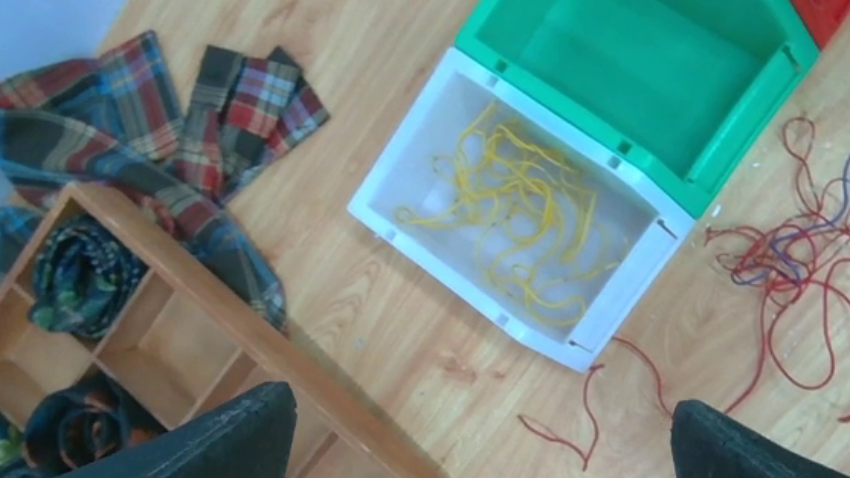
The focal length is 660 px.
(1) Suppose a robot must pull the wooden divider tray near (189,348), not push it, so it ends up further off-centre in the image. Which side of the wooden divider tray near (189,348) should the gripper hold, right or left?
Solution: left
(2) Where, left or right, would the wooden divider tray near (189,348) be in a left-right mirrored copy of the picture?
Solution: right
